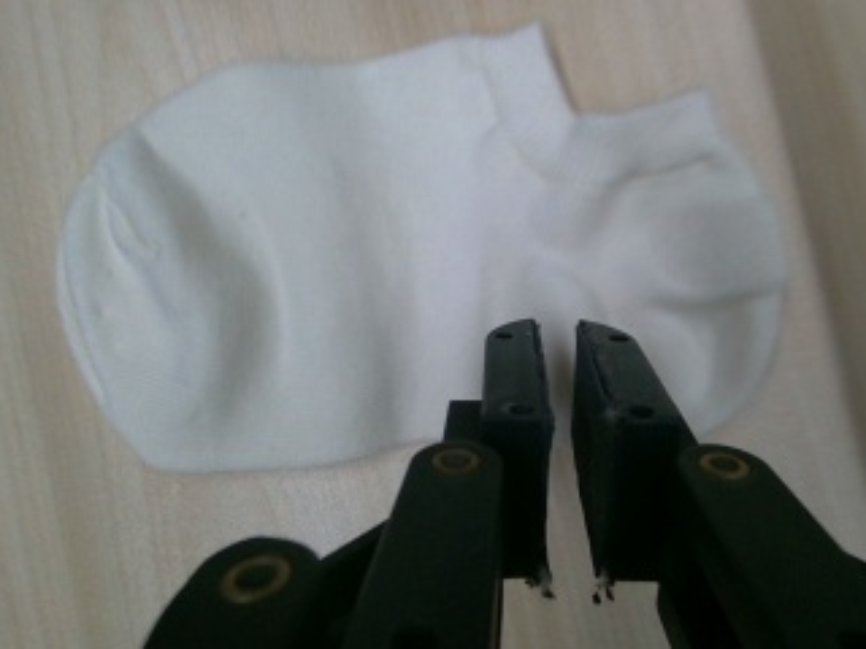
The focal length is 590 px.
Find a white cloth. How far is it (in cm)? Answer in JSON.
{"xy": [339, 212], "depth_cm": 13.0}
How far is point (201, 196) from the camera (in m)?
0.130
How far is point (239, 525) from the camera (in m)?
0.130
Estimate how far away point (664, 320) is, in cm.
13.0
